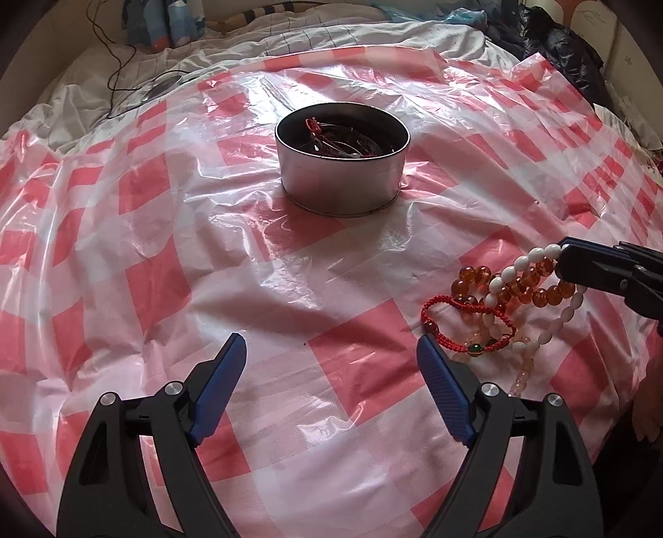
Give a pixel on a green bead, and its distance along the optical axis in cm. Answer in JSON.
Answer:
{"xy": [475, 349], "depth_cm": 12.5}

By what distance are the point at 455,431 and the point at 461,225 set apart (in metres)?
0.15

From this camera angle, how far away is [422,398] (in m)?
0.12

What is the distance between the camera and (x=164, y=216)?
169mm

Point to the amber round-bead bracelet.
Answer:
(510, 286)

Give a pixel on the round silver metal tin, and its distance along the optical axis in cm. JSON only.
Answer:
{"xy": [342, 166], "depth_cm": 14.2}

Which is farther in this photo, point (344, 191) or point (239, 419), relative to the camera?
point (344, 191)

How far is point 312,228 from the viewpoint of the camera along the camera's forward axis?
16.9cm

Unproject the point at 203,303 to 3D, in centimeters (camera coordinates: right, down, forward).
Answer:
(-7.8, 2.1, 14.4)

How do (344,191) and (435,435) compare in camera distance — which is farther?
(344,191)

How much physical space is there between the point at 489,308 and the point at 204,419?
5.89 inches

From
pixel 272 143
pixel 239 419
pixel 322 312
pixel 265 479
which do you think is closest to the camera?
pixel 265 479

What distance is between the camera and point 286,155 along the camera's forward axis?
15.5cm

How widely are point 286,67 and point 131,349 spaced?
16.83 inches

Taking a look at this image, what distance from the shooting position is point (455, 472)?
0.09 metres

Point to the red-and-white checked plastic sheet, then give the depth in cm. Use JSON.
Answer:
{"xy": [290, 265], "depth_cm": 15.3}

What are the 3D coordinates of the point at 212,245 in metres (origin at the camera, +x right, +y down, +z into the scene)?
(-0.078, -0.016, 0.158)

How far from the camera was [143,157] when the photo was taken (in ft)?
0.65

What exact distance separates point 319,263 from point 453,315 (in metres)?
0.09

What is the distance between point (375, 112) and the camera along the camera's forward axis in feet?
0.61

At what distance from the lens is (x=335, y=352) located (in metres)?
0.13
